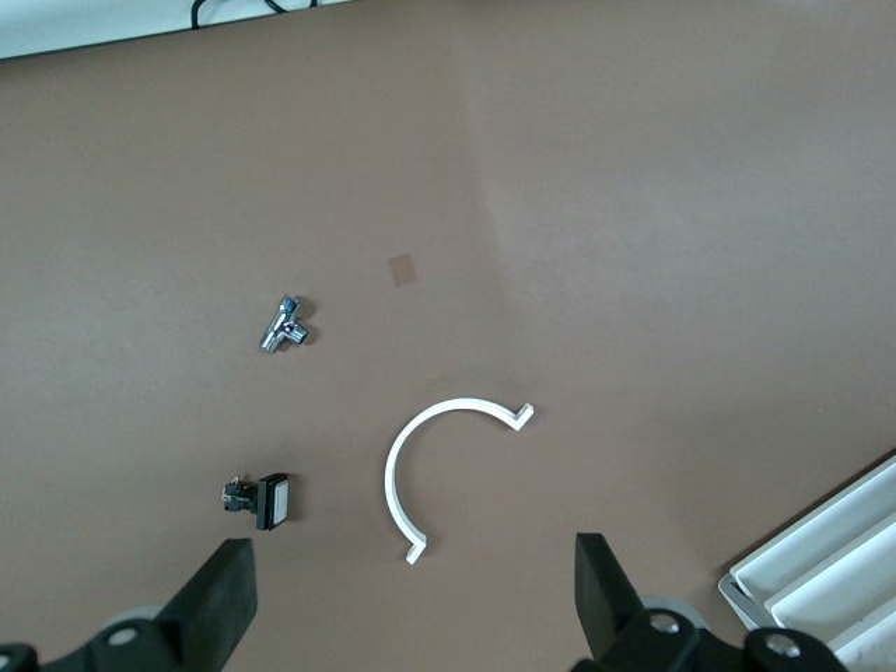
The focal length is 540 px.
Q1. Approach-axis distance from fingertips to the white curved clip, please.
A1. ~0.373m

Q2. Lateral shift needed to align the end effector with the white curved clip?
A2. 0.071m right

